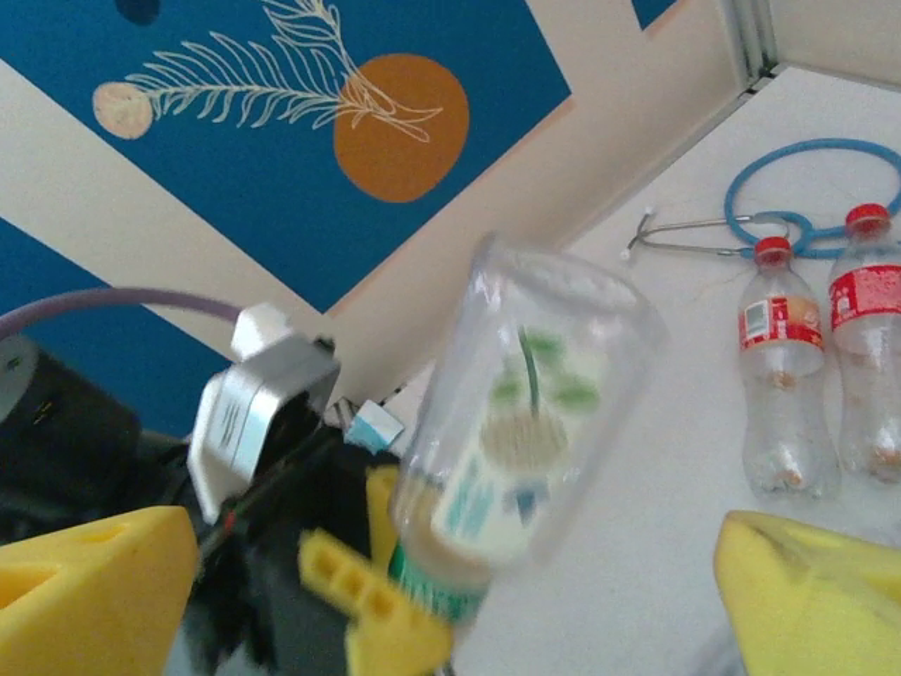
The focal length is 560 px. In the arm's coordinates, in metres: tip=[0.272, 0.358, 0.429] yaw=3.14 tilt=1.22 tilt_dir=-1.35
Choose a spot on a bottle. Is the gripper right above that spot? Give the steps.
Bottle: at (528, 409)
Going straight down, the gripper lands: below the image
Error right in the image ≈ 0.000 m
Error up in the image ≈ 0.046 m
Image right, in the arm's axes = (cos(yaw), sin(yaw)) = (cos(3.14), sin(3.14)) = (-1.000, 0.002)
Image up, in the arm's axes = (-sin(yaw), cos(yaw)) = (-0.002, -1.000)
Move = error right · image right + error up · image up = 0.000 · (-1.000, 0.002) + 0.046 · (-0.002, -1.000) = (0.000, -0.046) m
New position = tip + move = (0.272, 0.358) + (0.000, -0.046) = (0.272, 0.312) m
Distance to move = √(0.000² + (-0.046)²) = 0.046 m
Lined up (within 0.02 m)? 0.046 ≥ 0.02, so no
